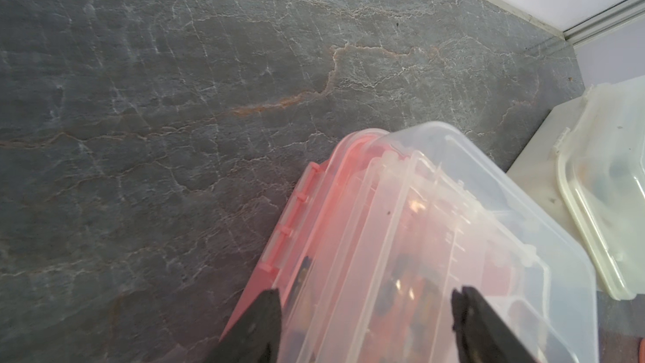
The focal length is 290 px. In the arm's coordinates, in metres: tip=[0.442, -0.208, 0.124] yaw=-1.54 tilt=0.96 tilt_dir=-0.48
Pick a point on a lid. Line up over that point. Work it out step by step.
Lid: at (623, 172)
Going straight down, the gripper lands at: (259, 278)
Error right in the image ~ 0.280 m
Error up in the image ~ 0.075 m
Image right, in the arm's axes = (cos(yaw), sin(yaw)) = (cos(-1.54), sin(-1.54)) = (0.031, -1.000)
Image up, in the arm's axes = (-sin(yaw), cos(yaw)) = (1.000, 0.031)
Move = error right * image right + error up * image up = 0.280 * (0.031, -1.000) + 0.075 * (1.000, 0.031) = (0.084, -0.278) m
Goal = tip + move = (0.442, -0.208) + (0.084, -0.278) = (0.526, -0.486) m
Length of the move = sqrt(0.084**2 + (-0.278)**2) = 0.290 m
Lined up before moving (within 0.02 m)? 0.290 >= 0.02, so no
